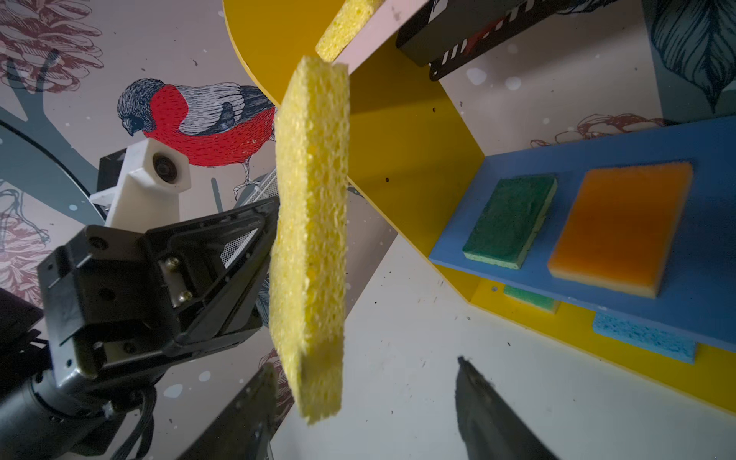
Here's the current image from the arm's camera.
Operator: Is the sponge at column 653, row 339 in the direction the gripper goes when it moves right in the camera image?
Robot: yes
Operator: In the camera's view, which way, right or left, should the sponge be pushed to move it toward the gripper?
Robot: left
